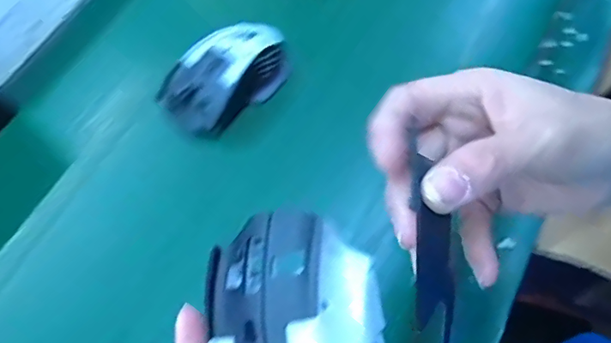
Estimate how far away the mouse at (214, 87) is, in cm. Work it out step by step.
Endpoints: (170, 115), (283, 35)
Real size ≈ 11.3 cm
Size in the image = √((283 - 170)² + (115 - 35)²) = 138 px
Focal length ≈ 490 px
Distance = focal length · real size / size in the image = 490 · 11.3 / 138 = 40.1 cm
